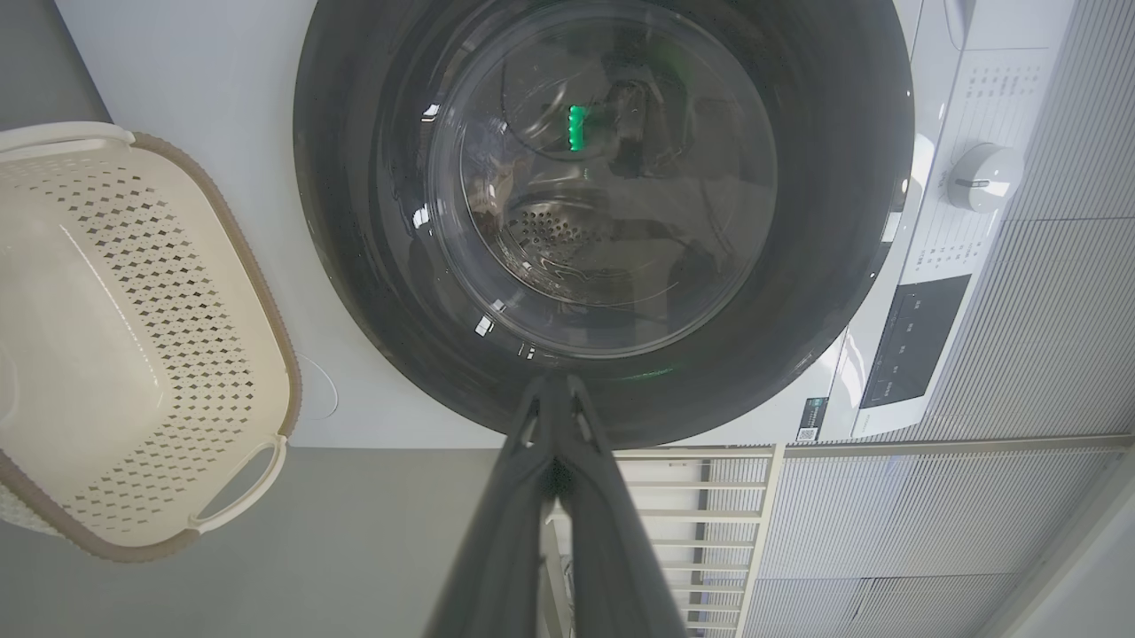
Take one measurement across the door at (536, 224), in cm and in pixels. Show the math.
Actual span ≈ 46.9 cm
Edge pixels: (309, 224), (884, 224)
Apparent span = 884 - 309 = 575 px
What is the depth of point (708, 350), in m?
0.418
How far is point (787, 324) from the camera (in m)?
0.386
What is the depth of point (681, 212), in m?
0.384
